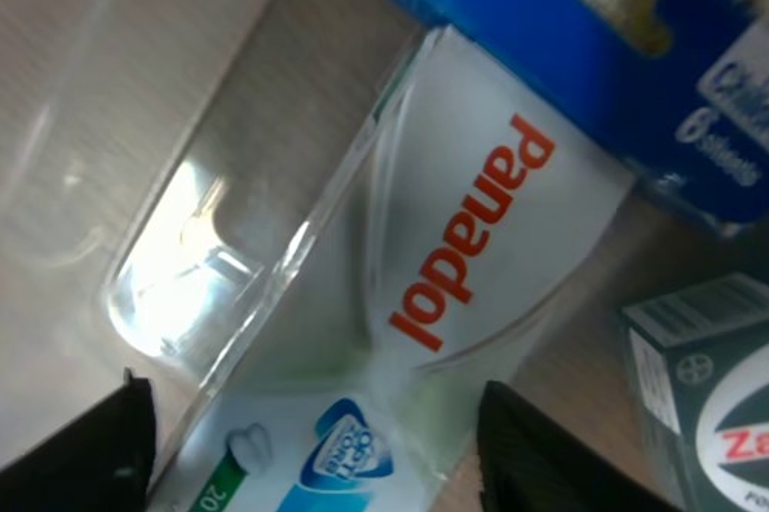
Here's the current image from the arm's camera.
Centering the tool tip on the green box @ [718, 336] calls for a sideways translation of 96 millimeters right.
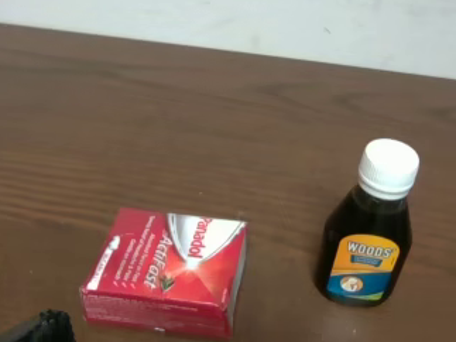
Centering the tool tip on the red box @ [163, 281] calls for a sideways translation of 67 millimeters left.
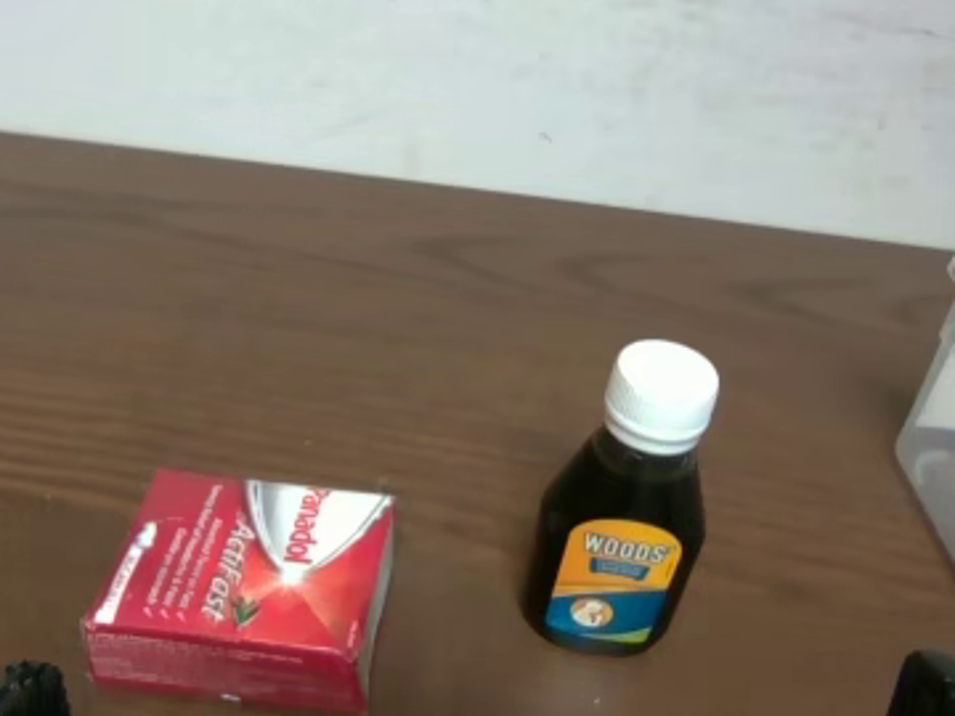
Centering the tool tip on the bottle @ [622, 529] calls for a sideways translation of 50 millimeters right.
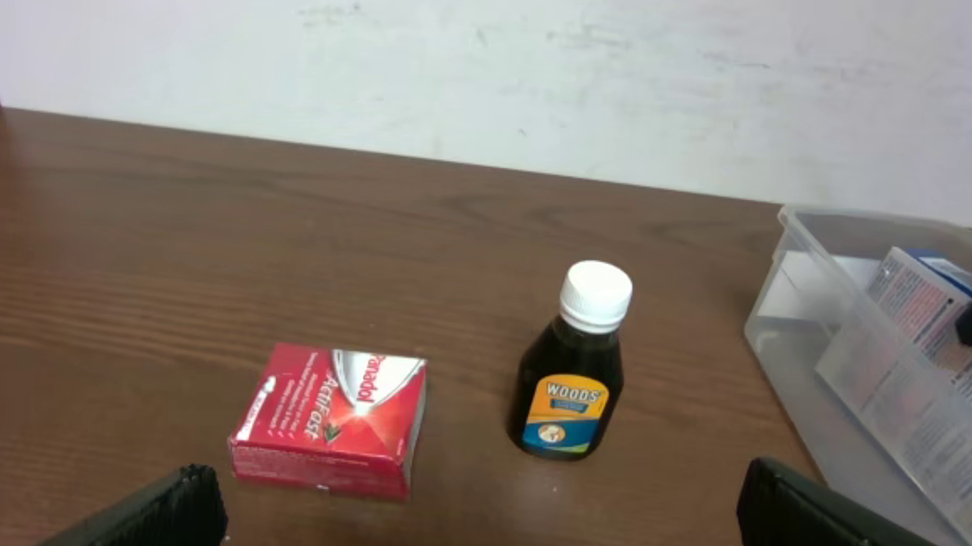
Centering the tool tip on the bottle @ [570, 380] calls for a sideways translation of 50 millimeters right.
